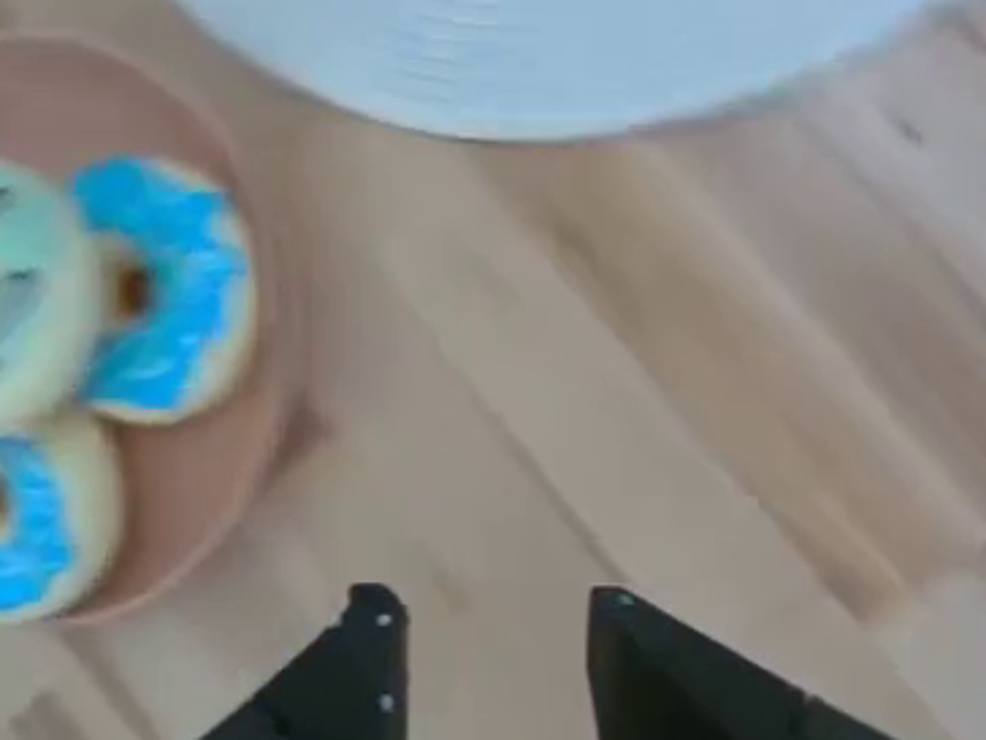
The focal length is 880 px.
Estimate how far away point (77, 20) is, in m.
0.303
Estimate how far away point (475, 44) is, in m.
0.265
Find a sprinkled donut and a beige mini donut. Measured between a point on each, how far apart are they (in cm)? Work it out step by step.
Sprinkled donut: pixel (161, 218), depth ≈ 26.4 cm
Beige mini donut: pixel (6, 505), depth ≈ 27.3 cm
Gap in the image plane ≈ 10.1 cm
Depth gap = 27.3 - 26.4 = 0.9 cm
Total distance = sqrt(gap in the image plane^2 + depth gap^2) = sqrt(10.1^2 + 0.9^2) = 10.1 cm
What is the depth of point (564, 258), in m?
0.265
